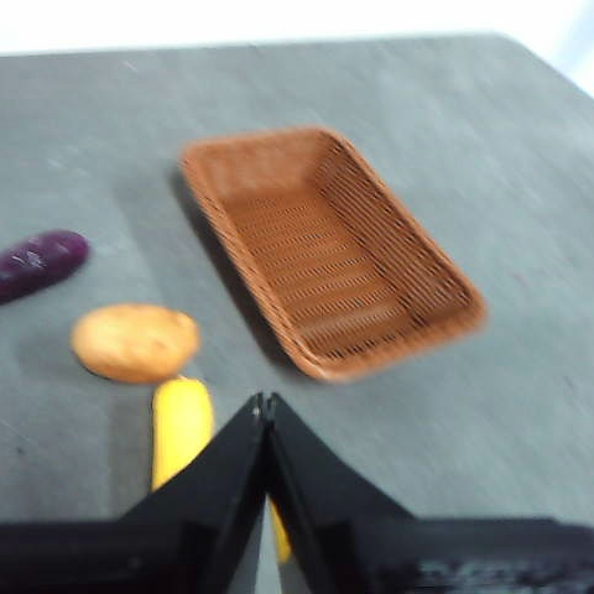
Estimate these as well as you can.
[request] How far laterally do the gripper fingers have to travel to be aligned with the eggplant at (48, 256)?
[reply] Left: 182 millimetres.
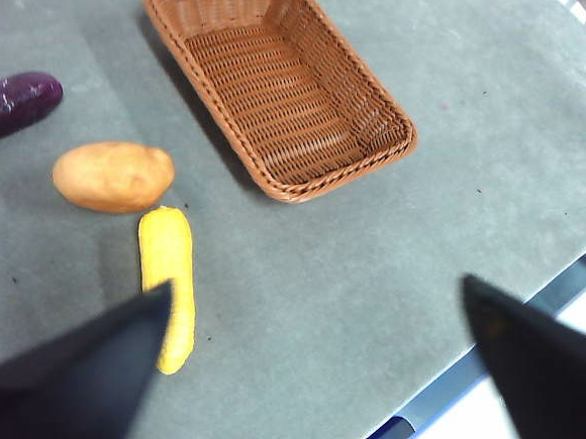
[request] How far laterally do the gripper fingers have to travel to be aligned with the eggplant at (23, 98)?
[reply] Left: 263 millimetres.
